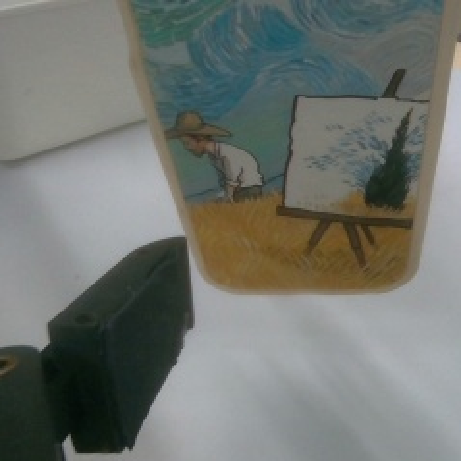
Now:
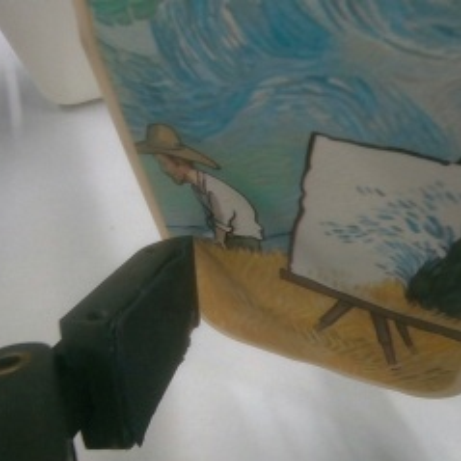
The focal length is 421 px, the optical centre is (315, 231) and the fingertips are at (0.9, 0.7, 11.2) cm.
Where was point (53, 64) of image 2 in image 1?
out of view
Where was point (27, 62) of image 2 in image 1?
out of view
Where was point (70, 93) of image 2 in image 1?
[14, 149]
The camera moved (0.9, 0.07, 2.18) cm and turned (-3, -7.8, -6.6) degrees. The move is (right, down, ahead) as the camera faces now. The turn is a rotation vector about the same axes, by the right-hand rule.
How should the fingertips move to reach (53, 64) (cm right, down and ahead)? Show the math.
In image 1: out of view, so can't triangulate
Estimated depth ≈ 25.8 cm
Right of the camera ≈ -16.3 cm
Down from the camera ≈ -10.3 cm
From the fingertips = (right, down, depth) − fingertips = (-16.3, -10.3, 25.8) − (0.9, 0.7, 11.2) = (-17.2, -11.0, 14.6) cm
Would the fingertips close on that exact spot? no
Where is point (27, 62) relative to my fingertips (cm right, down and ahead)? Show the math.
In image 1: out of view, so can't triangulate
Estimated depth ≈ 25.6 cm
Right of the camera ≈ -17.7 cm
Down from the camera ≈ -10.4 cm
From the fingertips = (right, down, depth) − fingertips = (-17.7, -10.4, 25.6) − (0.9, 0.7, 11.2) = (-18.6, -11.1, 14.4) cm
Would the fingertips close on that exact spot? no
